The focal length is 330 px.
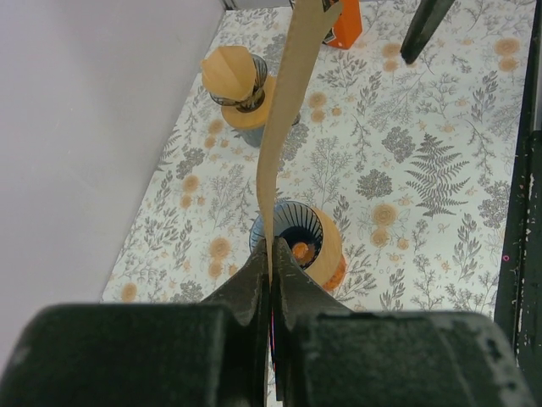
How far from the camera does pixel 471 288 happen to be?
1.602 feet

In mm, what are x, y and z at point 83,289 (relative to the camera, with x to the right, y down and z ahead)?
(-391, 172, 667)

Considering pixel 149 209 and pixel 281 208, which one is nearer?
pixel 281 208

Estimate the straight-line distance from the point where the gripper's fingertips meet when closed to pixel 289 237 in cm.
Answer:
31.9

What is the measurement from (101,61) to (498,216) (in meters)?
0.747

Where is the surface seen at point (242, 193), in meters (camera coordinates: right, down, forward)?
(-0.068, -0.022, 0.679)

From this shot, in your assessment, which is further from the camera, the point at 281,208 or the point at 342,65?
the point at 342,65

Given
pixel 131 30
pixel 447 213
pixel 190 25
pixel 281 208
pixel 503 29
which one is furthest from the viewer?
pixel 190 25

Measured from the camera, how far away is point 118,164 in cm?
69.6

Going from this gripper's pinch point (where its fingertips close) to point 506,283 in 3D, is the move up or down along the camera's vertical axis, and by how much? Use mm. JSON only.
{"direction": "down", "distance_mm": 95}

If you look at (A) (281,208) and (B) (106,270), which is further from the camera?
(B) (106,270)

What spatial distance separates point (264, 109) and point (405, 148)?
263mm

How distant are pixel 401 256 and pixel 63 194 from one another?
23.83 inches

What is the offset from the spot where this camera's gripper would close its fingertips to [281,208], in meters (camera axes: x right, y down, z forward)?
(0.009, -0.015, 0.280)

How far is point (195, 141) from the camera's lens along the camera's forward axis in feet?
2.534

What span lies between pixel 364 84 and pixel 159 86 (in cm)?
46.0

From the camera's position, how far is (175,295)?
64.8 centimetres

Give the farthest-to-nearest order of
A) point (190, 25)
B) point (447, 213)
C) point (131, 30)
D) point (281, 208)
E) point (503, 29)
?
point (190, 25), point (131, 30), point (503, 29), point (447, 213), point (281, 208)

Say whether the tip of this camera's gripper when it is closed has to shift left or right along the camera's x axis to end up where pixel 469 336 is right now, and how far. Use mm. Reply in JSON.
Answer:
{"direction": "right", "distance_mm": 21}

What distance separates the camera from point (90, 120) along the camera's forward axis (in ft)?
2.050

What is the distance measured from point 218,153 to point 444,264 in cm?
49.4

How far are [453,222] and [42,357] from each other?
584mm

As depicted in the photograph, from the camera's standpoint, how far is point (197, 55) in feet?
2.826

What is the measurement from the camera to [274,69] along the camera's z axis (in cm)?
77.0

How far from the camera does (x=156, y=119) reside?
0.772 m

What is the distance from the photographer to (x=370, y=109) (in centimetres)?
64.9

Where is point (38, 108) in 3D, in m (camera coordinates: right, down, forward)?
(-0.391, -0.159, 0.541)
